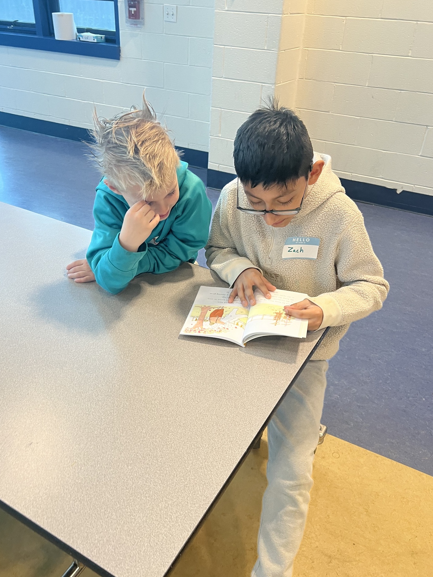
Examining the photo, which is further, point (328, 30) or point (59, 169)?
point (59, 169)

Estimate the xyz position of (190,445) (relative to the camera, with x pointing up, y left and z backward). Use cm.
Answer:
(-25, 4, -72)

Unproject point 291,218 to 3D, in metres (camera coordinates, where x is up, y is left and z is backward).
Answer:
(0.17, -0.18, -1.11)

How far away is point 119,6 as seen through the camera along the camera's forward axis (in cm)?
360

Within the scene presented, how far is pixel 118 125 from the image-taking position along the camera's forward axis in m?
0.97

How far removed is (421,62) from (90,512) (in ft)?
10.1

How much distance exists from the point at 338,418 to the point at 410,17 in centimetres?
244

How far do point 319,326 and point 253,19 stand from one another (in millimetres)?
2477

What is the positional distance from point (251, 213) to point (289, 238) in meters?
0.13

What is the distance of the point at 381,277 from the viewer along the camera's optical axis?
3.63 ft

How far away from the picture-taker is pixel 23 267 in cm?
117

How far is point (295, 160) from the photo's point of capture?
945mm

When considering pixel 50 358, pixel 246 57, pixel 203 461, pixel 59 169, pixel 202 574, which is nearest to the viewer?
pixel 203 461

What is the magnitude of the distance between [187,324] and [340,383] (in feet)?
3.24

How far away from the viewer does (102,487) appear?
25.5 inches

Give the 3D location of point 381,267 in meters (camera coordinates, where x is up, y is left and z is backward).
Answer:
(0.05, -0.40, -1.11)

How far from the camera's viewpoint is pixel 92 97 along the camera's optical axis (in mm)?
4136

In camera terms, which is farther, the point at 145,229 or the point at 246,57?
the point at 246,57

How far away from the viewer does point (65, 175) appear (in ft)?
12.1

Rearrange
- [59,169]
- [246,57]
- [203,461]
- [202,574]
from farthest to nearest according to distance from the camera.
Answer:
[59,169]
[246,57]
[202,574]
[203,461]

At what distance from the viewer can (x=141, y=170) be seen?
939 millimetres

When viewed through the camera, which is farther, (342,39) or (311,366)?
(342,39)

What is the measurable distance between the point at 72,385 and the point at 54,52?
4199 millimetres
